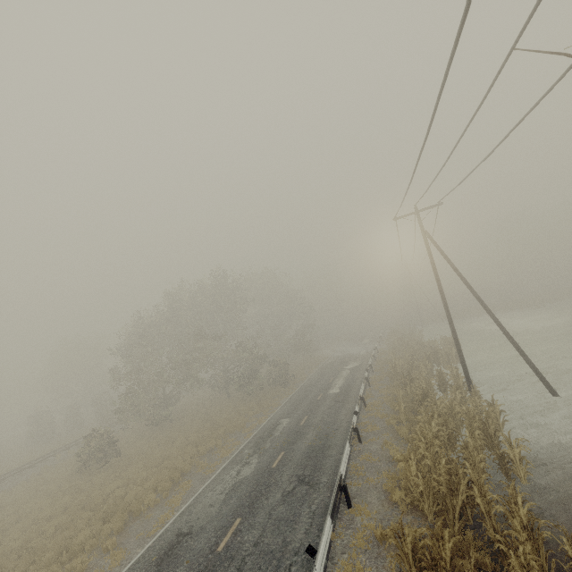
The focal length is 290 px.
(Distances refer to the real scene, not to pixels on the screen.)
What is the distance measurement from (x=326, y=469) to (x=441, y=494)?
5246mm

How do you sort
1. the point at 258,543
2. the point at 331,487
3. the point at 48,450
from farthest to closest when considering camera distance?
1. the point at 48,450
2. the point at 331,487
3. the point at 258,543

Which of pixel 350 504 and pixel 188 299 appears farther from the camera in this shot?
pixel 188 299

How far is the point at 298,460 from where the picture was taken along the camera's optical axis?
14688 millimetres

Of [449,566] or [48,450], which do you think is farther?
[48,450]

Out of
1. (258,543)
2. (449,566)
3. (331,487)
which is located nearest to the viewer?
(449,566)

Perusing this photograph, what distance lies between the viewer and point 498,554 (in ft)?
24.0

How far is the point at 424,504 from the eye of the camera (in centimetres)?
940

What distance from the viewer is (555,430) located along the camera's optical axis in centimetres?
1266

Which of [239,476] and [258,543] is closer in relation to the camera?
[258,543]

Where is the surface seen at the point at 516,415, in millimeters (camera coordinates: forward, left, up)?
(14789, -11901, -6678)

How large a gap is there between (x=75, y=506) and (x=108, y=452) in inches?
383

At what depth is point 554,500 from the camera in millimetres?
9047

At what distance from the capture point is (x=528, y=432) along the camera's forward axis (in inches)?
513

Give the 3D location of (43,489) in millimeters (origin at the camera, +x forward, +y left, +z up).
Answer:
(20938, 17764, -14885)

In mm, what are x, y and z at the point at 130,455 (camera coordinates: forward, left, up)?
(22250, 12133, -13176)

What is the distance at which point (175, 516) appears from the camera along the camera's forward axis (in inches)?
506

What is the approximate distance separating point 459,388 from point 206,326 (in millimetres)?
25717

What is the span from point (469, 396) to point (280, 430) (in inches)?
464

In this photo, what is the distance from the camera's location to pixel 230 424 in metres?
24.0
